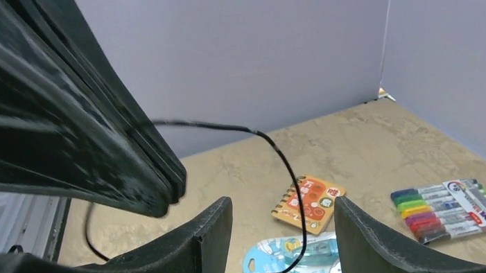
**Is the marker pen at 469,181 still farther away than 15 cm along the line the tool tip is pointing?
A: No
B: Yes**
B

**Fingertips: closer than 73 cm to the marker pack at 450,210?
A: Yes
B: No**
A

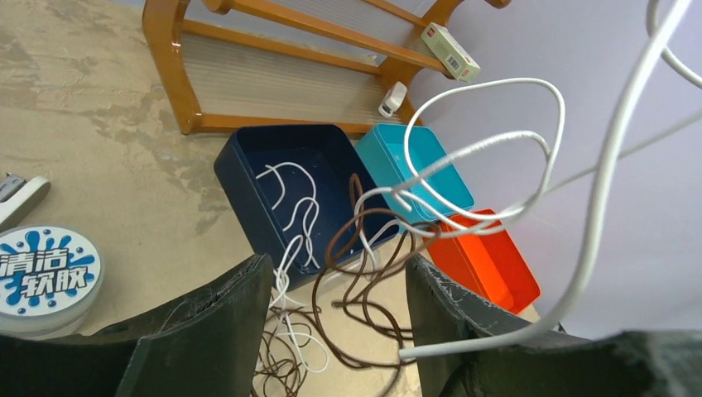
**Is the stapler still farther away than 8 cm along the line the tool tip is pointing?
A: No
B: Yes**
B

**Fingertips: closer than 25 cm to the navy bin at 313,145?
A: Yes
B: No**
B

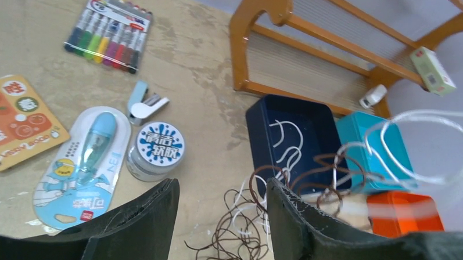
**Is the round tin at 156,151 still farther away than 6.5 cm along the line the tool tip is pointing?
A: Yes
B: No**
A

